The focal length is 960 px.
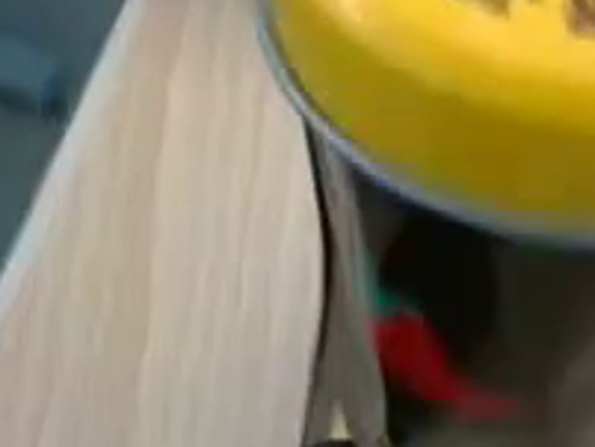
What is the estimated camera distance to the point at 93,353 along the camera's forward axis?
0.574 ft

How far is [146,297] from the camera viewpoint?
180 millimetres

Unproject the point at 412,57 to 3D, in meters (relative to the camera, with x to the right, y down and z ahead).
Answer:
(0.008, -0.011, 0.067)

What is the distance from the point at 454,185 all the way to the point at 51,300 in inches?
4.93

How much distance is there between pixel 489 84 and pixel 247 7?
0.165 meters

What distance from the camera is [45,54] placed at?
1730 mm

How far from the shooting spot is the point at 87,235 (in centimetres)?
18.9

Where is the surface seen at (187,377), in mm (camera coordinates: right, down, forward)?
(-18, 27, 170)

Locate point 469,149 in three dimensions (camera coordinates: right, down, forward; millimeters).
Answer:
(12, -5, 69)

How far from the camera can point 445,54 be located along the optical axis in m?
0.066

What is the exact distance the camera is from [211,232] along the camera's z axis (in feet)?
0.613

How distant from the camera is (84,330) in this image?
178 millimetres

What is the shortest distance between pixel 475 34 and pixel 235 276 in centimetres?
12.0

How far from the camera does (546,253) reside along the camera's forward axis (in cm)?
7.4

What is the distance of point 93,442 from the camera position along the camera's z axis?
0.545 feet
